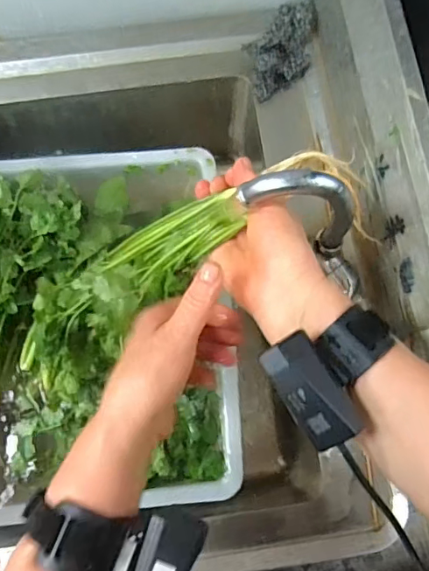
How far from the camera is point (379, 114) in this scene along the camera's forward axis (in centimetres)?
44.7

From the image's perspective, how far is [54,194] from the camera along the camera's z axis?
1.912ft

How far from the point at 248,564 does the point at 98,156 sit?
1.567 ft

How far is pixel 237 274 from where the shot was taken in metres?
0.36

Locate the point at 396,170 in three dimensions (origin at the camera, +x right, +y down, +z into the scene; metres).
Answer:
(0.154, -0.097, 0.432)

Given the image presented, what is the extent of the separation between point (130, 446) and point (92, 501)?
0.119 feet

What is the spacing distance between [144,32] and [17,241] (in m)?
0.28

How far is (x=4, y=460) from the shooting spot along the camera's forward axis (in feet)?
1.73

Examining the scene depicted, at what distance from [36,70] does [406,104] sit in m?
0.39

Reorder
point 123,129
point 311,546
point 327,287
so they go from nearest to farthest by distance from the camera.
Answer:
point 327,287 → point 311,546 → point 123,129

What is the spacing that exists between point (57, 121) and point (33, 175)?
0.355ft

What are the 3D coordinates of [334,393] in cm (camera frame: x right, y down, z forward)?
(7.1, 6.3, 29.6)

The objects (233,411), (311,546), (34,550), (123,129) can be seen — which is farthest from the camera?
(123,129)

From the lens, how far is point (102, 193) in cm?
61.0

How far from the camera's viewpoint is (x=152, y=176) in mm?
622

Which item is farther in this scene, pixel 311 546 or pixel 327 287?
pixel 311 546

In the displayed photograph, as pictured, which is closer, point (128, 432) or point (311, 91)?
point (128, 432)

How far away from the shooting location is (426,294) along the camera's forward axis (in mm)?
401

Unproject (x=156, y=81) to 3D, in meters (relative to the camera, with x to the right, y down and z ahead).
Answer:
(-0.064, -0.224, 0.561)

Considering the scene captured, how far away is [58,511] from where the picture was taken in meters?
0.28

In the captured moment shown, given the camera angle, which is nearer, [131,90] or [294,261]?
[294,261]

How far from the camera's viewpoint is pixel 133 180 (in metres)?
0.62

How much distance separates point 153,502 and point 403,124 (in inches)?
16.84
